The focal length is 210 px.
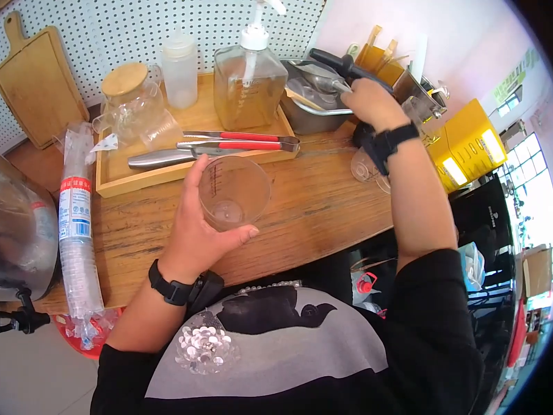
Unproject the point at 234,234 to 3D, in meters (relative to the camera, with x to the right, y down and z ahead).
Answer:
(-0.048, 0.030, 0.237)

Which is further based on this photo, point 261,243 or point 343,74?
point 343,74

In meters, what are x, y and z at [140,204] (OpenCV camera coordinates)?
(-0.231, -0.004, 0.311)

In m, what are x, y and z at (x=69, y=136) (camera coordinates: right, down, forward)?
(-0.411, -0.148, 0.255)

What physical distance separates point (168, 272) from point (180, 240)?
46 millimetres

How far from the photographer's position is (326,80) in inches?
13.90

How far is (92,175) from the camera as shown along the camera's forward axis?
0.942ft

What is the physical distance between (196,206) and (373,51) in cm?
64.9

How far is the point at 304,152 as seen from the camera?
446 millimetres

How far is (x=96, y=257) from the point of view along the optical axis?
10.15 inches

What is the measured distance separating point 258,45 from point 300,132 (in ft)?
0.76

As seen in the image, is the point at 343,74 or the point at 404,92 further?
the point at 404,92

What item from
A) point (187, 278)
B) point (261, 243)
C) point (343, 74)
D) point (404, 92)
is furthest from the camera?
point (404, 92)

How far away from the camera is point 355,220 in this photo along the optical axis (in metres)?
0.43

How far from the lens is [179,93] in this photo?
0.37m

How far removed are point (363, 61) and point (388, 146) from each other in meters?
0.43

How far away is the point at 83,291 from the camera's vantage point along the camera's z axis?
0.20m

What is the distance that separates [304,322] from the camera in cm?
20.2

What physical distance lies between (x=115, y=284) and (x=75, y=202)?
15.1cm

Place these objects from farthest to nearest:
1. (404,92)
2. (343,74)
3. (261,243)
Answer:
(404,92) → (343,74) → (261,243)

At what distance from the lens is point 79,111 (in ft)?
0.87

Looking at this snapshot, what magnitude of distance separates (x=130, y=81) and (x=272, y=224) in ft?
1.15
